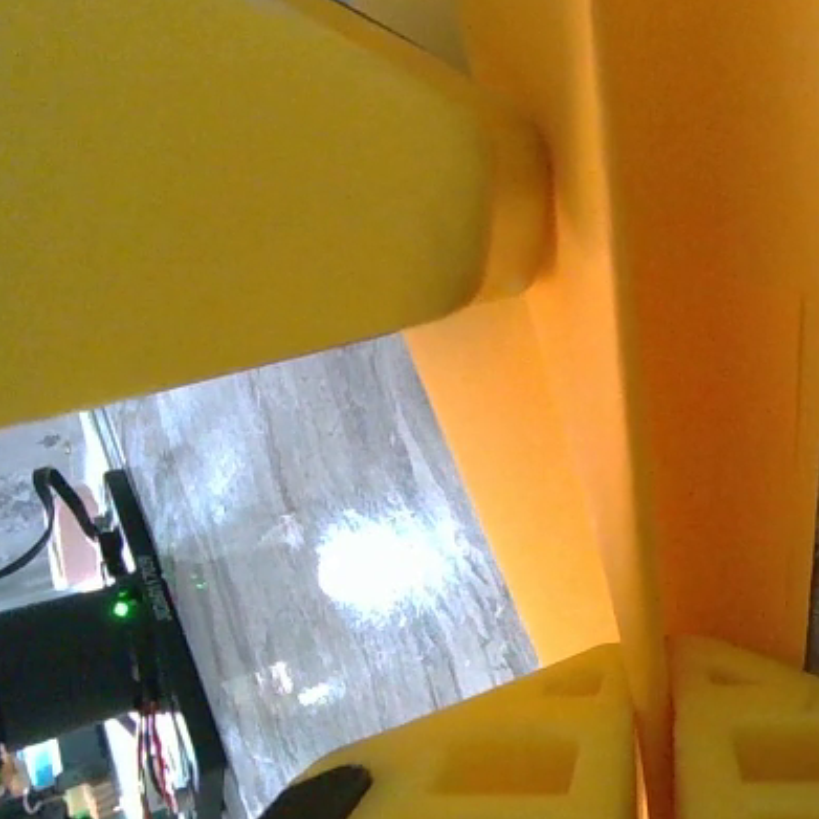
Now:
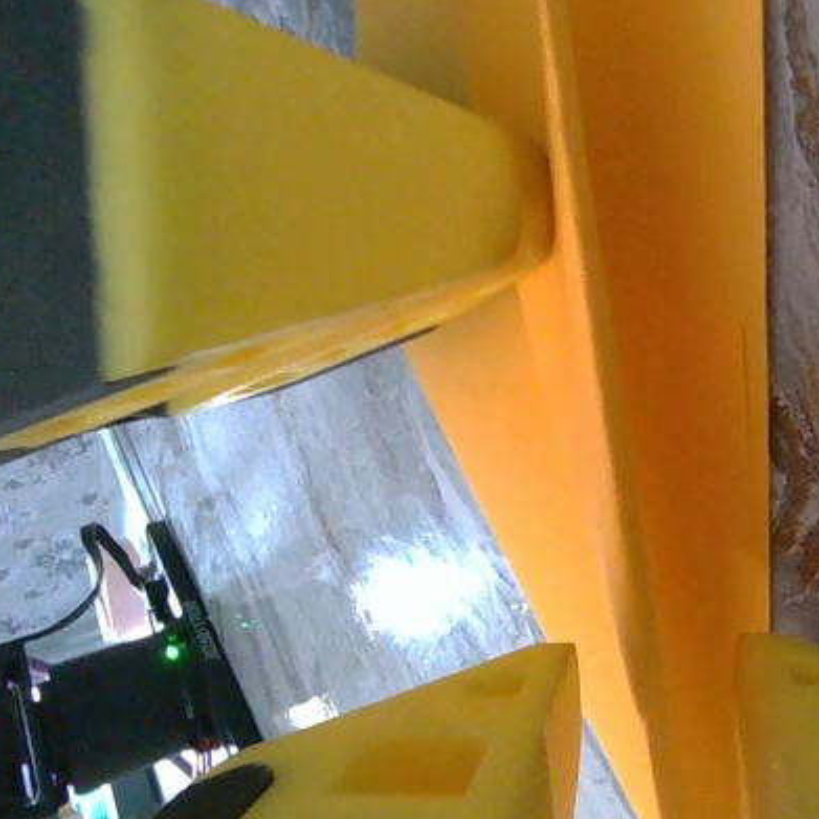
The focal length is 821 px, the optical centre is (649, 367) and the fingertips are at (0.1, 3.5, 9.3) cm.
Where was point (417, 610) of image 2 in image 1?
[377, 593]
